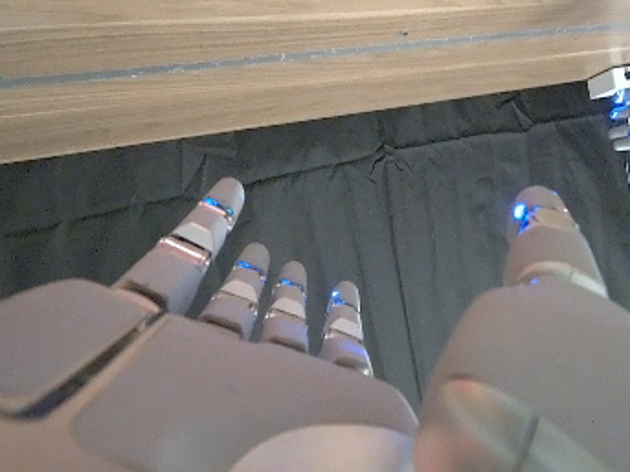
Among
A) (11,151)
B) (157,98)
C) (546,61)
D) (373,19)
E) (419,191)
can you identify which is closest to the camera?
(373,19)

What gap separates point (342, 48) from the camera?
0.491 m

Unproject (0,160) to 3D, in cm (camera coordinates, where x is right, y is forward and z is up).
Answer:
(-44.5, 64.3, 9.9)

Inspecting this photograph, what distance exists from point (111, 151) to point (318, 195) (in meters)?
0.376

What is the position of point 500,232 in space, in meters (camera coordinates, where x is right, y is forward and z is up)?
(0.476, 0.991, 0.008)

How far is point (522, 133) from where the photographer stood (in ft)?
3.227

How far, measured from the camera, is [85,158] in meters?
0.744

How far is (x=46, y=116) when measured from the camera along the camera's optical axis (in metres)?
0.519

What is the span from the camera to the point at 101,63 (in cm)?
42.0

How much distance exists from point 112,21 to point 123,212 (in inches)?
18.21

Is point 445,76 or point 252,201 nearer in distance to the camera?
point 445,76

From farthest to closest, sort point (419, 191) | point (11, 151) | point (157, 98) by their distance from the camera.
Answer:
point (419, 191)
point (11, 151)
point (157, 98)

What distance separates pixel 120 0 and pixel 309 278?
23.71 inches

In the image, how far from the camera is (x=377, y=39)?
48.4 cm

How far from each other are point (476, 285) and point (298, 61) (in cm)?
71.6

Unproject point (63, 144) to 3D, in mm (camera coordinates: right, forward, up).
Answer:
(-350, 622, 119)

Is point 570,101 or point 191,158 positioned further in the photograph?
point 570,101

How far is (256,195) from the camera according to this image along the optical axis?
0.818m

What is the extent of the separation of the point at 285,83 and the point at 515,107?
0.685m

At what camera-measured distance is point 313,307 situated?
34.24 inches

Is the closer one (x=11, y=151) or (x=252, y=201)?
(x=11, y=151)

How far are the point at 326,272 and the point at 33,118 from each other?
0.535m

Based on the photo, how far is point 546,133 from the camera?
100.3cm
